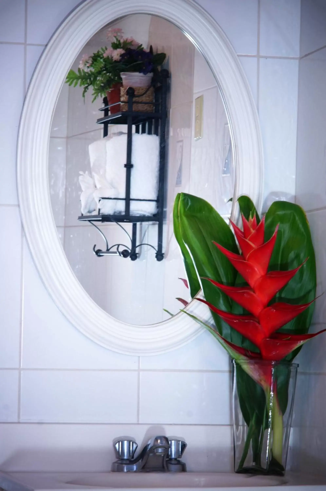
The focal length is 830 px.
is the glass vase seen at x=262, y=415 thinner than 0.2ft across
no
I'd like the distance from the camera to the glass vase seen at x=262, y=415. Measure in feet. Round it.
6
